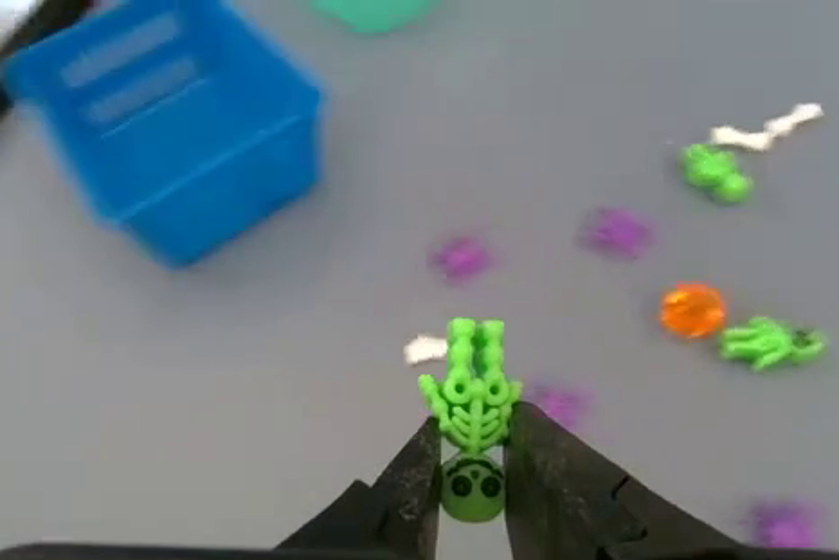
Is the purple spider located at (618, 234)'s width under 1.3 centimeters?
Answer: No.
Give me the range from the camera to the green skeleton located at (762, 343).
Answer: 23.0 centimeters.
